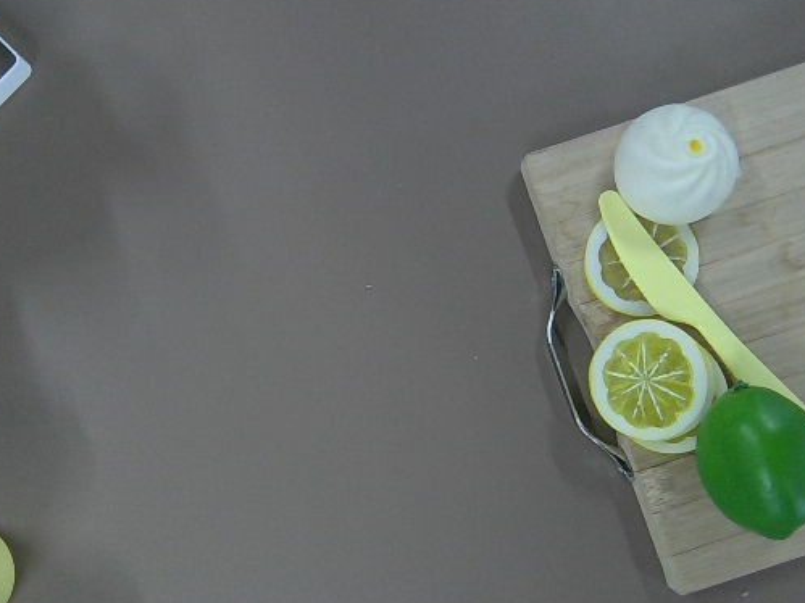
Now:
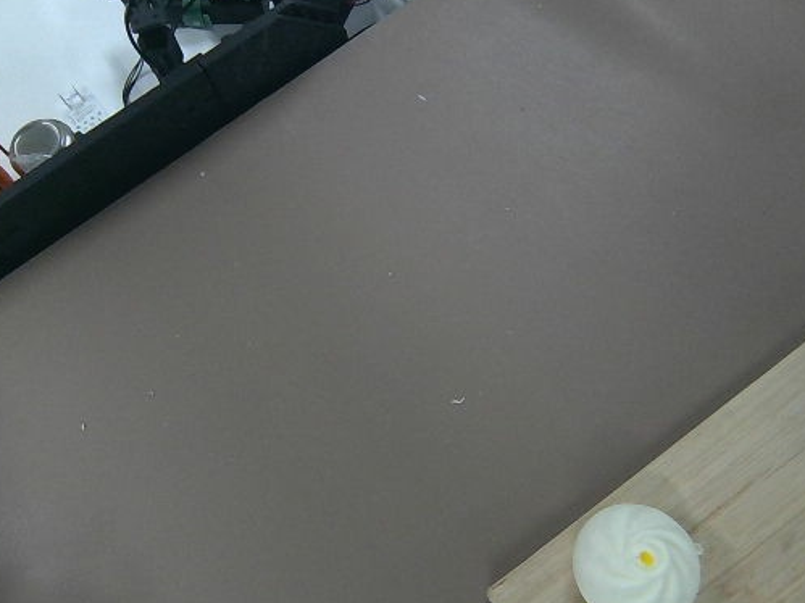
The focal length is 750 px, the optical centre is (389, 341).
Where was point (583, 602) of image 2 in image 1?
[611, 186]
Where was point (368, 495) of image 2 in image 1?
[434, 45]
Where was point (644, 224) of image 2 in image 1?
out of view
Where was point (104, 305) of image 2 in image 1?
out of view
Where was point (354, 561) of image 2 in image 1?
[402, 101]
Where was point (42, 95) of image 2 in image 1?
out of view
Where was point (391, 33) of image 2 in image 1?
out of view
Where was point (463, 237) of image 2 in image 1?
out of view
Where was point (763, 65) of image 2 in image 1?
out of view
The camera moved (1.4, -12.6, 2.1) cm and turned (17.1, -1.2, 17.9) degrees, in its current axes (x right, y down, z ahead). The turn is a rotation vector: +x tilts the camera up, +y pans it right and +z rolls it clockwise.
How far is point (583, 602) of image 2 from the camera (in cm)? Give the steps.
Match in image 1: (611, 186)
Lens distortion: small
Corrected for the turn = (611, 186) rotated by (-17.1, 1.2, -17.9) degrees = (598, 347)
Disparity in y = 347 - 602 = -255 px
Pixels from centre = 347 - 341 = 6 px
Depth = (focal length × move down - pixels from centre × move ahead) / disparity = (750 × (-12.6) - 6 × 2.1) / (-255) = (-9450 - 12.6) / (-255) = -9462.6 / (-255) = 37.1 cm
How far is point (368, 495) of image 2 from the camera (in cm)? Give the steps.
Match in image 1: (434, 45)
Lens distortion: small
Corrected for the turn = (434, 45) rotated by (-17.1, 1.2, -17.9) degrees = (393, 278)
Disparity in y = 278 - 495 = -217 px
Pixels from centre = 278 - 341 = -63 px
Depth = (focal length × move down - pixels from centre × move ahead) / disparity = (750 × (-12.6) - (-63) × 2.1) / (-217) = (-9450 - (-132.3)) / (-217) = -9317.7 / (-217) = 42.9 cm
